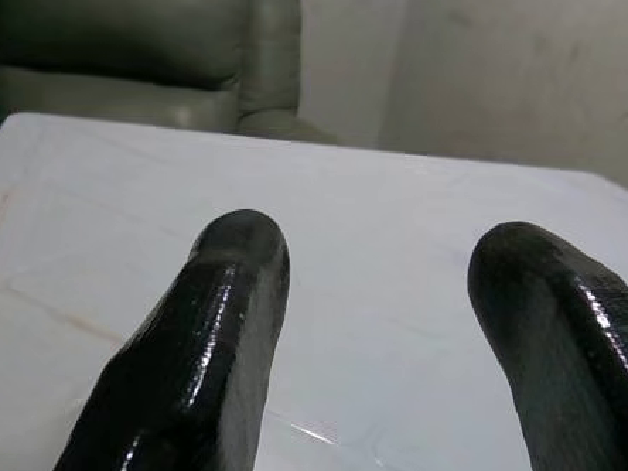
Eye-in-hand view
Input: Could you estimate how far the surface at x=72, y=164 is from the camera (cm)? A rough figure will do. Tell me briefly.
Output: Its depth is about 51 cm.
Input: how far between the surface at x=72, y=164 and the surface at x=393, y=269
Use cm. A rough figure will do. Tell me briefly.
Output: That's roughly 29 cm.
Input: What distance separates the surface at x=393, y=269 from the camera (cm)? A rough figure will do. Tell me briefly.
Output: I'd estimate 44 cm.
